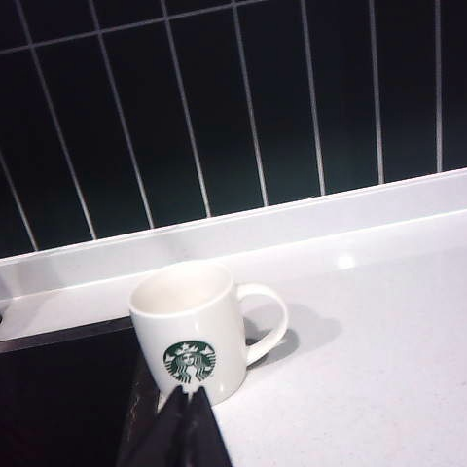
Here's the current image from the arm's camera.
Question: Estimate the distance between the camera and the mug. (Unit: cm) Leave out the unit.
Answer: 33

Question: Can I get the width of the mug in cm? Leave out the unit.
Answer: 11

